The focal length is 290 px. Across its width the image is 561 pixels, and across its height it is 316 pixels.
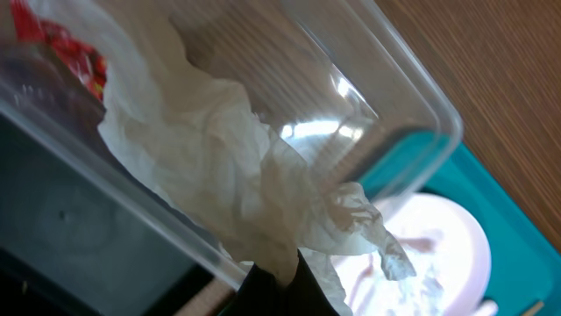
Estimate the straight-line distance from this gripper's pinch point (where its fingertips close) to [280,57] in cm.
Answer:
20.3

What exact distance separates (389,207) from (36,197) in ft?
1.114

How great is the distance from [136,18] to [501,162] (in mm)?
378

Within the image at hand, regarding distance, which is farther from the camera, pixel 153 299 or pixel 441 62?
pixel 153 299

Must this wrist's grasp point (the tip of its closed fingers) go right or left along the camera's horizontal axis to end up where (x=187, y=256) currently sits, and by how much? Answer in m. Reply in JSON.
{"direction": "left", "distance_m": 0.096}

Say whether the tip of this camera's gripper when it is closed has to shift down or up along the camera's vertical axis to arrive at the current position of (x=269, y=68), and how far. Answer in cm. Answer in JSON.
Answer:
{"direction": "up", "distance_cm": 11.6}

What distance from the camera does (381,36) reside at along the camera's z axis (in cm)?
25.9

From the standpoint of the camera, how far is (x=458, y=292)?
30.7cm

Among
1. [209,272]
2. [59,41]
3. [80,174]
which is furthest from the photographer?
[209,272]

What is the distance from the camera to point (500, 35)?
0.881 ft

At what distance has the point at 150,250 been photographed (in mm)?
285

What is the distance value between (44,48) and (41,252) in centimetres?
19.1

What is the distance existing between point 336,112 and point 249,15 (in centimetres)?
11.6

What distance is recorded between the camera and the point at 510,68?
277mm

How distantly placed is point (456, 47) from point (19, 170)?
0.421m

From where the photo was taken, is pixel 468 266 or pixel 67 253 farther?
pixel 468 266

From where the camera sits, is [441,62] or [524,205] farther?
[524,205]

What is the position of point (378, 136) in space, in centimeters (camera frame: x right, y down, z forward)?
(9.5, -2.2, 28.1)

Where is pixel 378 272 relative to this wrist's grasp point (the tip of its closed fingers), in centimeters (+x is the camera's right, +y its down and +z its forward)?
(10.6, 8.9, 21.2)

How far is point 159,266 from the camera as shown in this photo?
0.950 feet

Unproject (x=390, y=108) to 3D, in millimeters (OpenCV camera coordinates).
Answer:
(105, -49, 275)

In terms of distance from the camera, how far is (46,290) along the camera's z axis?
284 millimetres

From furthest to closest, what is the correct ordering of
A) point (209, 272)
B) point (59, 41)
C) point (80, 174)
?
point (209, 272)
point (80, 174)
point (59, 41)

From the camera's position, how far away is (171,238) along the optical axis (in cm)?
28.4

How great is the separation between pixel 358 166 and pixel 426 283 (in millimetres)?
154

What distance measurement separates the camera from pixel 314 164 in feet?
0.924

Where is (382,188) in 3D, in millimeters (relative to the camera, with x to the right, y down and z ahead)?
(103, 30, 290)
